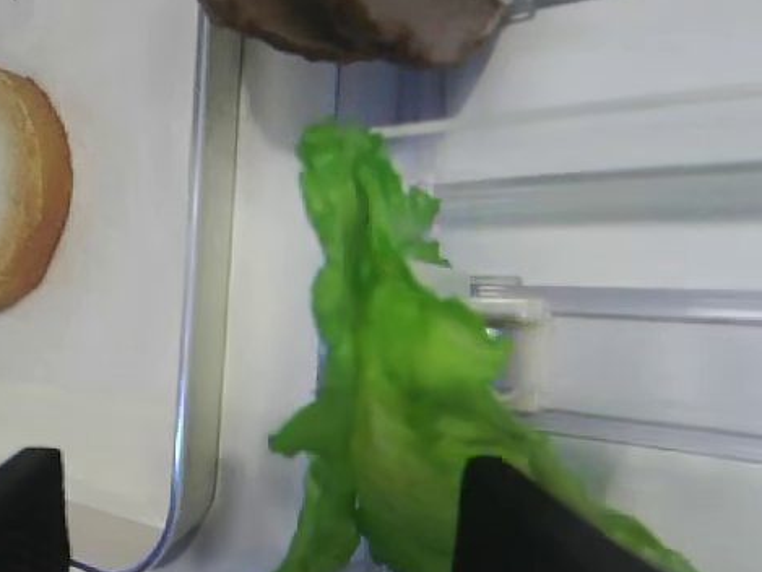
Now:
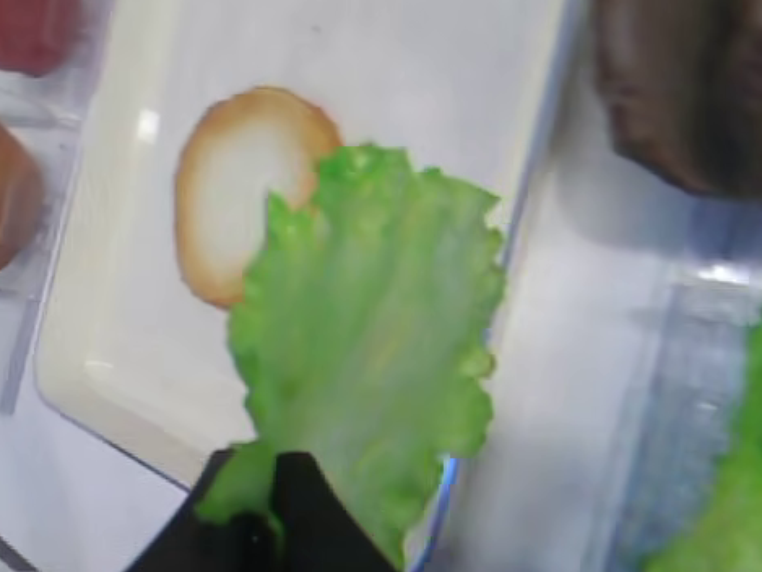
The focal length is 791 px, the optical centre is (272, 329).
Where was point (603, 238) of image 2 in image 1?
[293, 145]
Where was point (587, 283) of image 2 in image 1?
[288, 195]
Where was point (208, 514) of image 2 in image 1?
on the gripper
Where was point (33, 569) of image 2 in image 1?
out of view
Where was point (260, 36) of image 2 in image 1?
out of view
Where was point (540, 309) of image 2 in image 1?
[253, 234]
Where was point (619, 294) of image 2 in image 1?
hidden
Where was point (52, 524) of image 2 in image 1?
out of view
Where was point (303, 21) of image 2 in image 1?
out of view
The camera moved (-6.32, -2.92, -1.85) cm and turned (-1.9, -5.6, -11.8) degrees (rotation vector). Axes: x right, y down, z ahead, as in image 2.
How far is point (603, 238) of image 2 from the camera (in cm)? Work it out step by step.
Same point in image 1: (293, 145)
Lens distortion: small
Corrected for the turn = (293, 145) rotated by (1.9, 5.6, 11.8) degrees = (412, 132)
Disparity in x = 412 - 603 = -191 px
Pixels from centre = 412 - 272 = 140 px
Depth = (focal length * move right - pixels from centre * move ahead) / disparity = (791 * (-6.32) - 140 * (-1.85)) / (-191) = (-4999.12 - (-259)) / (-191) = -4740.12 / (-191) = 24.8 cm
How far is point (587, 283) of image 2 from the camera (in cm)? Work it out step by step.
Same point in image 1: (288, 195)
Lens distortion: small
Corrected for the turn = (288, 195) rotated by (1.9, 5.6, 11.8) degrees = (396, 181)
Disparity in x = 396 - 587 = -191 px
Pixels from centre = 396 - 272 = 124 px
Depth = (focal length * move right - pixels from centre * move ahead) / disparity = (791 * (-6.32) - 124 * (-1.85)) / (-191) = (-4999.12 - (-229.4)) / (-191) = -4769.72 / (-191) = 25.0 cm
